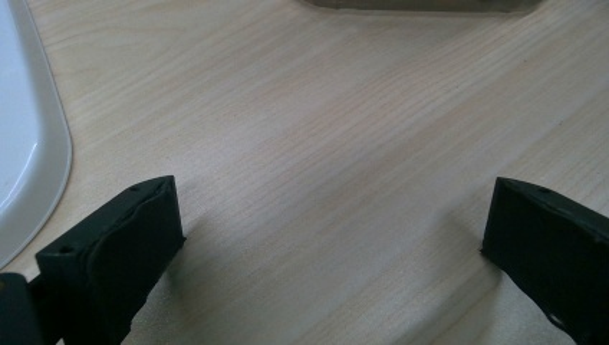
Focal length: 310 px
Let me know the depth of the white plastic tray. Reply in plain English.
0.108 meters, roughly.
